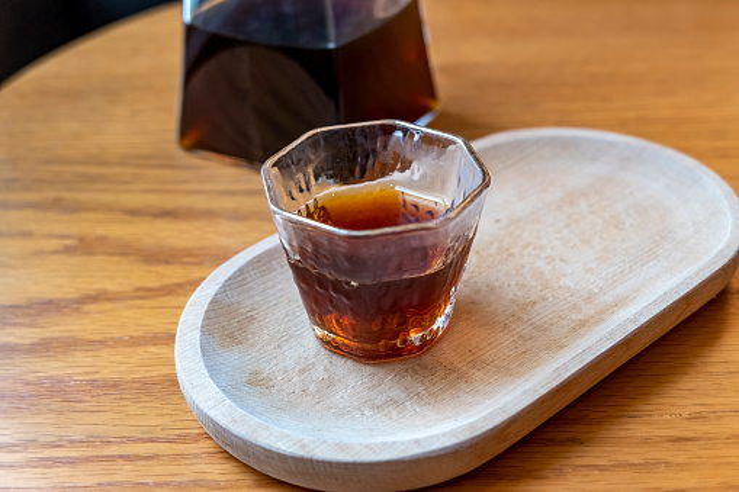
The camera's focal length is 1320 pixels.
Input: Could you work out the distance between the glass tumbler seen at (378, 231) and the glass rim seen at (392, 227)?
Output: 0.033 meters
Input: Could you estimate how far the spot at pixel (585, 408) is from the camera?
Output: 0.441 meters
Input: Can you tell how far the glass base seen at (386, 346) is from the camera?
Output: 0.456 meters
